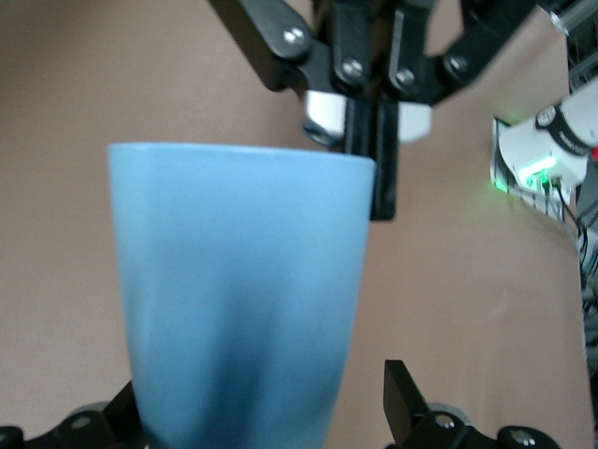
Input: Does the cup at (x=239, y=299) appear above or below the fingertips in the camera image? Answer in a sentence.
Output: The cup at (x=239, y=299) appears above the fingertips in the camera image.
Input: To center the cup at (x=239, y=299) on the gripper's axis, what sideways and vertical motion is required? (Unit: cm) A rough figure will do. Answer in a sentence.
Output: Lining up the fingers on the cup at (x=239, y=299) means moving them 1 cm left and 5 cm up.
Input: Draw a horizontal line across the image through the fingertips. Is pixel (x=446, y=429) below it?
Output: Yes.
